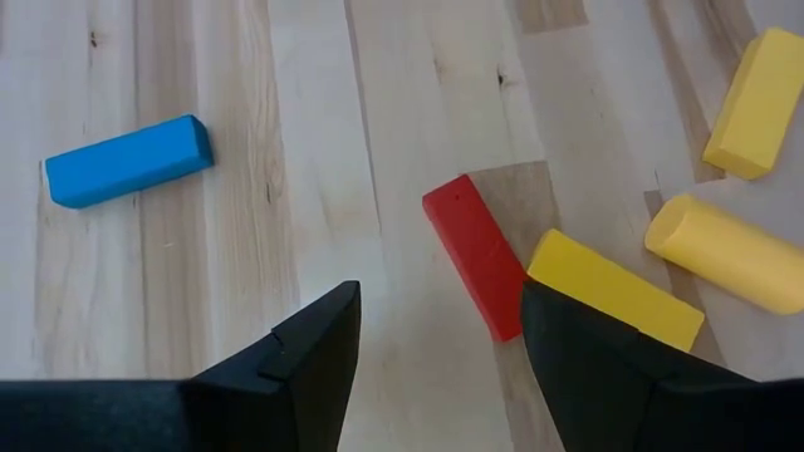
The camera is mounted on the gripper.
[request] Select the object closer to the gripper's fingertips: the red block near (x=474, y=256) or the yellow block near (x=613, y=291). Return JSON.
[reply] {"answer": "red block"}
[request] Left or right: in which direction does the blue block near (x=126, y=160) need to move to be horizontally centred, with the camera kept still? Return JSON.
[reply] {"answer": "right"}
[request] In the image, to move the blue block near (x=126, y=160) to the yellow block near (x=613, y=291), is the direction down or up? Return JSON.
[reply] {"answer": "down"}
